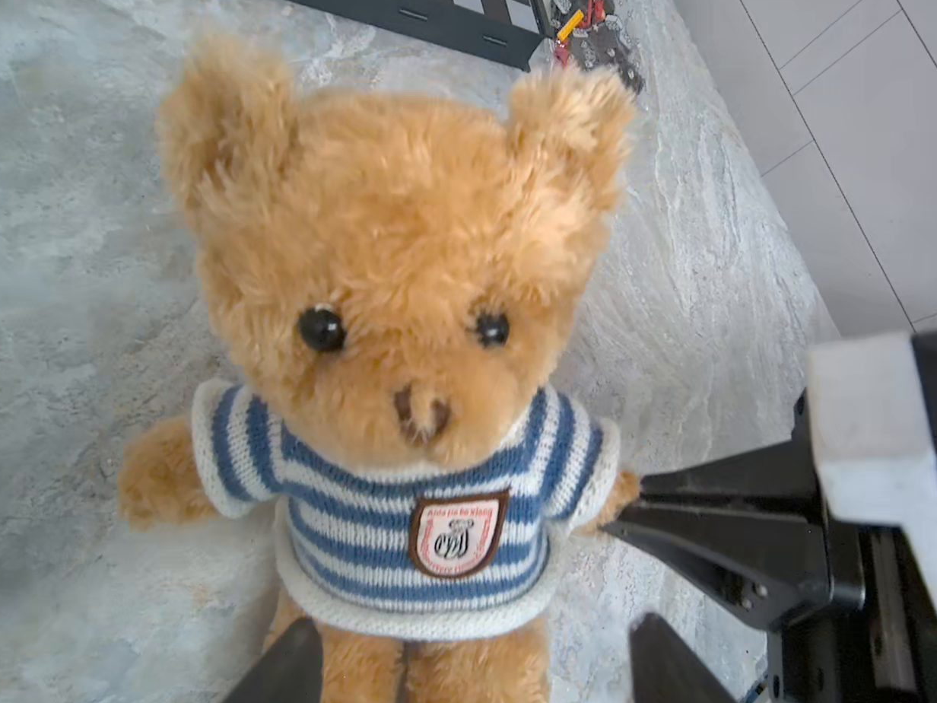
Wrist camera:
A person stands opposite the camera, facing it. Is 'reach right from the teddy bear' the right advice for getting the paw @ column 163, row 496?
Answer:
yes
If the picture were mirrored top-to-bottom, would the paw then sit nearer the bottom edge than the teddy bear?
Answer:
no
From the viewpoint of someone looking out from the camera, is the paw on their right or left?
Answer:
left
